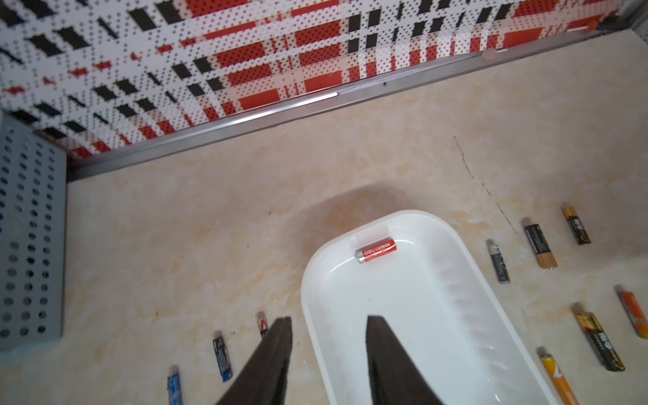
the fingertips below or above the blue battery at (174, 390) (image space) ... above
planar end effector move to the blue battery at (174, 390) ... 16.6 cm left, 19.5 cm down
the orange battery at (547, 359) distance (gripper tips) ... 29.1 cm
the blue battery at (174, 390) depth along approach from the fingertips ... 7.0 cm
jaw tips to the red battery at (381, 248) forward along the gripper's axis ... 15.8 cm
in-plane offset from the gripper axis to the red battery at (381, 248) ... 6.5 cm right, 8.4 cm down
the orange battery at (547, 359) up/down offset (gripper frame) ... 15.9 cm down
